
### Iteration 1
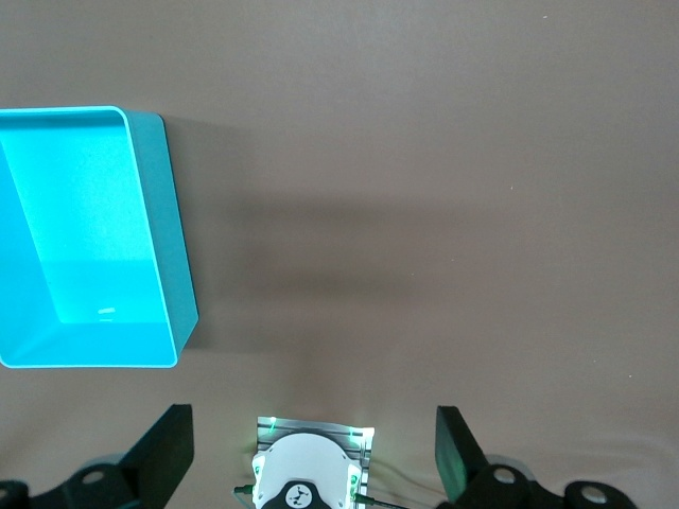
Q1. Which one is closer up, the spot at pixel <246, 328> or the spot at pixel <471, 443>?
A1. the spot at pixel <471, 443>

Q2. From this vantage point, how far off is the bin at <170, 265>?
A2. The depth is 20.3 inches.

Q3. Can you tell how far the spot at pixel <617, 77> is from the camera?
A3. I'd say 18.9 inches.

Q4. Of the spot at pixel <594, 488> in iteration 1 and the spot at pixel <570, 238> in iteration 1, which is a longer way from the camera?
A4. The more distant is the spot at pixel <570, 238> in iteration 1.


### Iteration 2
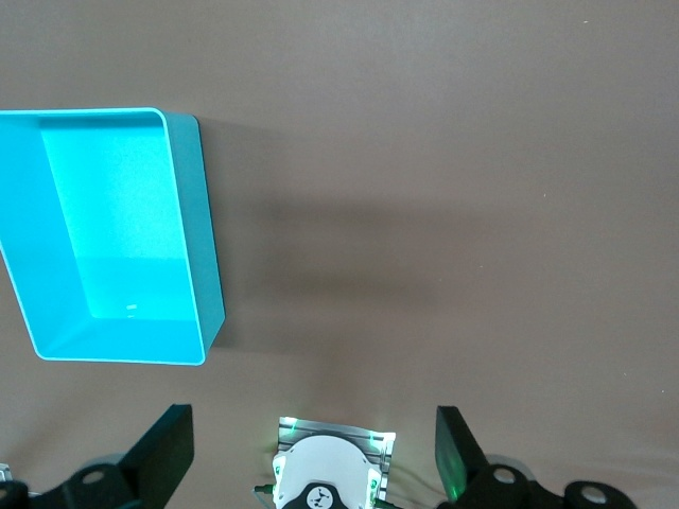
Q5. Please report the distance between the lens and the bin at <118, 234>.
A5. Estimated at 23.4 inches.

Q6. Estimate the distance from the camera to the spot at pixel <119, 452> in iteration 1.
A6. 28.6 inches, roughly.

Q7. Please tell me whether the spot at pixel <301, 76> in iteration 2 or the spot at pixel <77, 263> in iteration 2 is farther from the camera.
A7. Farther: the spot at pixel <77, 263> in iteration 2

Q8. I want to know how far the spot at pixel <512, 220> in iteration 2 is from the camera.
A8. 21.1 inches from the camera.

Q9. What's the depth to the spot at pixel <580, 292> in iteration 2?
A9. Depth: 22.2 inches.

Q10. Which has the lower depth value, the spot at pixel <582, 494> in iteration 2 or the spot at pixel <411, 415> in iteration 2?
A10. Should be the spot at pixel <582, 494> in iteration 2.

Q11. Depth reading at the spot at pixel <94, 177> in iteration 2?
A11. The spot at pixel <94, 177> in iteration 2 sits about 22.3 inches away.

